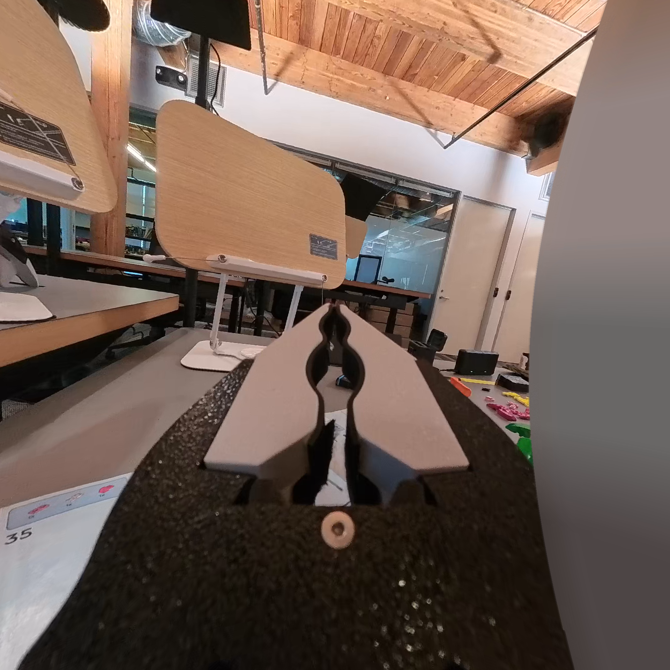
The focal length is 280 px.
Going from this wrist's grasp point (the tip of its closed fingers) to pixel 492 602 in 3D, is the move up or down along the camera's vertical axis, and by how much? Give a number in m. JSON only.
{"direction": "down", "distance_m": 0.055}

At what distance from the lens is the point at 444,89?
140.74 inches

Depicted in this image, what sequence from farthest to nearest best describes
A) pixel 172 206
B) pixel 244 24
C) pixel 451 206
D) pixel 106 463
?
1. pixel 451 206
2. pixel 244 24
3. pixel 172 206
4. pixel 106 463

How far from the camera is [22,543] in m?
0.145

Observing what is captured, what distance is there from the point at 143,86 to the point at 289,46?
1.693m

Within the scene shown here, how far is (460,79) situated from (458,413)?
186.07 inches

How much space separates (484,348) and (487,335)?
226mm

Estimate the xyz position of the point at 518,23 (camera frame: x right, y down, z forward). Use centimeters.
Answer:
(161.3, -274.3, 247.3)

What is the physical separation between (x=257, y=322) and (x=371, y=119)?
332.6cm

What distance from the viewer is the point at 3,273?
38.4 cm

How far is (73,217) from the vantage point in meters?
3.130

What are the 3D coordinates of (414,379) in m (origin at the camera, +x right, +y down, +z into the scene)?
(0.025, 0.014, 0.088)

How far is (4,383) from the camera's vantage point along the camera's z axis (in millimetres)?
266

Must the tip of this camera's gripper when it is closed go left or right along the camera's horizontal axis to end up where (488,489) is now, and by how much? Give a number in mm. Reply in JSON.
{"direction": "right", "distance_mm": 32}

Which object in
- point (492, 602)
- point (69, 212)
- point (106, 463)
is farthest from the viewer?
point (69, 212)

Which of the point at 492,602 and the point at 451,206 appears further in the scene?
the point at 451,206

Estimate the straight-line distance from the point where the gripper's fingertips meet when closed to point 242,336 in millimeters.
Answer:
549

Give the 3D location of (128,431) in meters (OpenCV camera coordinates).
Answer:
(-0.184, 0.086, 0.251)

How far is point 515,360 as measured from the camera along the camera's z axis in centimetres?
488.7

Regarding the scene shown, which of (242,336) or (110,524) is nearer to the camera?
(110,524)

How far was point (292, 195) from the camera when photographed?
0.507m

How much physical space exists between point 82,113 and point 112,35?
281.6 cm

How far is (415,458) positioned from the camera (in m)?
0.065

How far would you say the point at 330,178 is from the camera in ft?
1.870

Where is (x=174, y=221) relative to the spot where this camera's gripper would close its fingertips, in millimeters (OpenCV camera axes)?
(-216, -138, 225)

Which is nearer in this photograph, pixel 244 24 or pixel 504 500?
pixel 504 500

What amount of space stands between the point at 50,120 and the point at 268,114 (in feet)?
13.092
